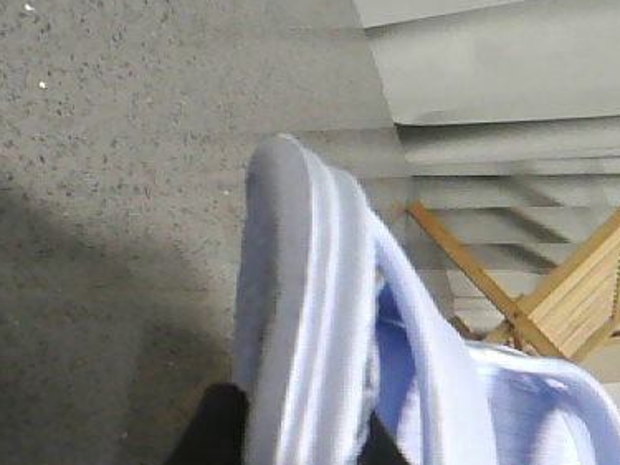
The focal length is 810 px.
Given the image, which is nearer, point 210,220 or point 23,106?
point 23,106

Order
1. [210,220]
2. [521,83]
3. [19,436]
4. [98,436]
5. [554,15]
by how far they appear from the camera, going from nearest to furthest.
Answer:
[19,436], [98,436], [210,220], [554,15], [521,83]

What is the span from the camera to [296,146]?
118 mm

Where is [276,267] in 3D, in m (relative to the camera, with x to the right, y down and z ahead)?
(-0.004, 0.004, 0.102)

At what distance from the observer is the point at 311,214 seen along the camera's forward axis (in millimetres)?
106

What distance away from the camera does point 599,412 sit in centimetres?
25.5

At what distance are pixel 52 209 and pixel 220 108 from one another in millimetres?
172

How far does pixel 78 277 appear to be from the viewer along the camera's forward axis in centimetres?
31.9

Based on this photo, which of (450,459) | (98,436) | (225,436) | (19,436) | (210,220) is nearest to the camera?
(225,436)

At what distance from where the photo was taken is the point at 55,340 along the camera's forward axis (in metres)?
0.30

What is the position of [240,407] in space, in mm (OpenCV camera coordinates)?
(-9, 23, 105)

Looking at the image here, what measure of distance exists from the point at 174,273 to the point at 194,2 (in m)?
0.14

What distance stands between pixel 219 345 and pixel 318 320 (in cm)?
36.7

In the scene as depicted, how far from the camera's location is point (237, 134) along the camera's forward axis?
48.0 cm

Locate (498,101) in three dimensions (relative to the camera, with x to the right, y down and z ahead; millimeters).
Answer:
(207, -144, 900)

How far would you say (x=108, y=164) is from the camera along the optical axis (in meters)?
0.34

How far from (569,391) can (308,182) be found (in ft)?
0.57

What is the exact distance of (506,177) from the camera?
1.09 m

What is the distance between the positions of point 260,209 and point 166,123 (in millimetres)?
288

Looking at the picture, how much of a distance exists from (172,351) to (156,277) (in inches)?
1.65

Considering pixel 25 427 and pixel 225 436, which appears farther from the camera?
pixel 25 427

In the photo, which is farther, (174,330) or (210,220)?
(210,220)

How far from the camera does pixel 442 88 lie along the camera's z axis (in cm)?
88.2
